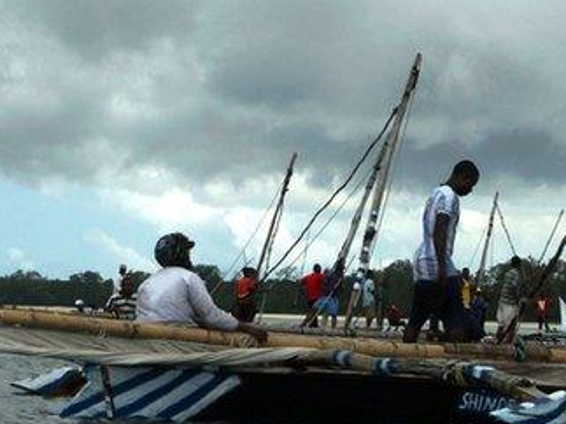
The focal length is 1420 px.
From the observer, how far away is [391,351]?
14474mm

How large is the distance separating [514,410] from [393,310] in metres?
22.6

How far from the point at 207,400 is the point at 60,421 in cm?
192

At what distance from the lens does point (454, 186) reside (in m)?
15.8

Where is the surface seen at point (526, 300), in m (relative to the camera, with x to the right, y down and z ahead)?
(2.96, 1.08, 17.83)

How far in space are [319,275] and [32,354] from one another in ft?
65.7

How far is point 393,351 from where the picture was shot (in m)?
14.5

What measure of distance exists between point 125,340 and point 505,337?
32.3ft

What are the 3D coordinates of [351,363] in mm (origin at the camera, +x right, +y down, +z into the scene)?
(638, 1443, 13749)

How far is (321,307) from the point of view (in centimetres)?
3678

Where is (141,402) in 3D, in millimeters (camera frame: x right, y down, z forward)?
(-1467, 1959, 14641)

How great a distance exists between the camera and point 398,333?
2855cm

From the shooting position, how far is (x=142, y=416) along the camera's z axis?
48.5ft

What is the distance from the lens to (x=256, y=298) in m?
37.0

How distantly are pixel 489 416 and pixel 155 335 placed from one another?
11.2 feet

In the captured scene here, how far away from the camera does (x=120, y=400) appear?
14.7 meters

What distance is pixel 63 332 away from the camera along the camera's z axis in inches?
523

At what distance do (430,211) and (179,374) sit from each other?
344cm
